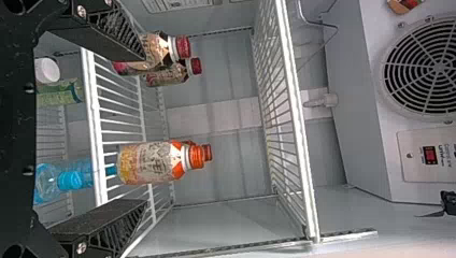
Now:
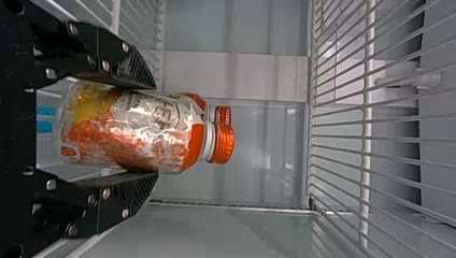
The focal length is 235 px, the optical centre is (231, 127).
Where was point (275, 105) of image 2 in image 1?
[243, 131]
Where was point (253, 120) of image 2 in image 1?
[230, 143]
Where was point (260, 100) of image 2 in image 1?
[232, 130]
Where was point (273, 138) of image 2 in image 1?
[245, 152]
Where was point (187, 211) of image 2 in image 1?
[197, 208]
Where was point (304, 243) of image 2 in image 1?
[263, 212]
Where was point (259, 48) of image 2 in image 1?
[226, 96]
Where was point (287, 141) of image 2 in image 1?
[255, 153]
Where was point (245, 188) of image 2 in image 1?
[233, 188]
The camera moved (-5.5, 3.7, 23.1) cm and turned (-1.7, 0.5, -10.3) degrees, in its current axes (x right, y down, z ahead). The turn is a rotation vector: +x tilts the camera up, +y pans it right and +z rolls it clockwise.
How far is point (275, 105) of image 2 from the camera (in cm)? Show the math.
Match in image 1: (243, 131)
Lens distortion: small
Corrected for the turn = (243, 131) rotated by (1.7, -0.5, 10.3) degrees = (241, 126)
Disparity in x = 241 - 275 = -34 px
Pixels from centre = 241 - 231 = 10 px
Depth = (focal length * move right - pixels from centre * move ahead) / disparity = (235 * (-5.5) - 10 * 23.1) / (-34) = (-1292.5 - 231) / (-34) = -1523.5 / (-34) = 44.8 cm
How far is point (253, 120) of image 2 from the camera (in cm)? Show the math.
Match in image 1: (230, 143)
Lens distortion: small
Corrected for the turn = (230, 143) rotated by (1.7, -0.5, 10.3) degrees = (226, 135)
Disparity in x = 226 - 253 = -27 px
Pixels from centre = 226 - 231 = -5 px
Depth = (focal length * move right - pixels from centre * move ahead) / disparity = (235 * (-5.5) - (-5) * 23.1) / (-27) = (-1292.5 - (-115.5)) / (-27) = -1177 / (-27) = 43.6 cm
